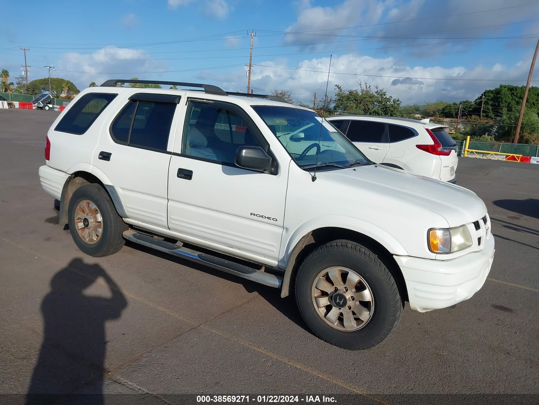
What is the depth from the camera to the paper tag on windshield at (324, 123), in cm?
513.7
